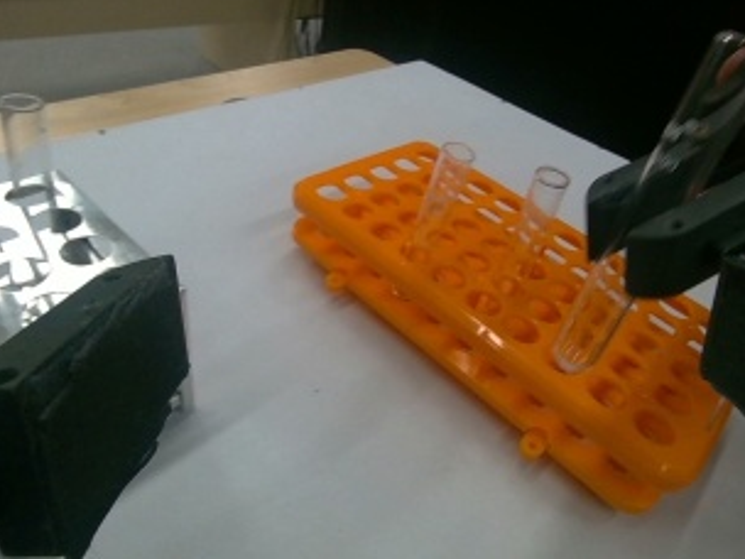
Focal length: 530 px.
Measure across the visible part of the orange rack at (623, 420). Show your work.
True size ≈ 23.9 cm
Edge pixels: (294, 188), (714, 442)
Size in pixels = √((714 - 294)² + (442 - 188)²) = 491 px
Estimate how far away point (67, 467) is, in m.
0.061
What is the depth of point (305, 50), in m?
1.904
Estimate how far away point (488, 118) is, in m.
0.555
